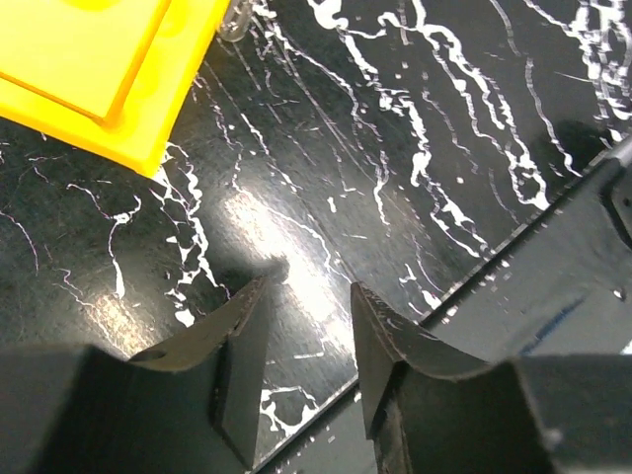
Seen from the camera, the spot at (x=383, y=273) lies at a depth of 9.0 in.
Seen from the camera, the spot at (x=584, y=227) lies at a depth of 10.5 in.
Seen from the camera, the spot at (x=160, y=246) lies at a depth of 7.6 in.
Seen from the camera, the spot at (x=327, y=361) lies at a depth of 8.7 in.
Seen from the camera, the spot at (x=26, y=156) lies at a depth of 6.9 in.
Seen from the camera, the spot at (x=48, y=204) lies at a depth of 7.1 in.
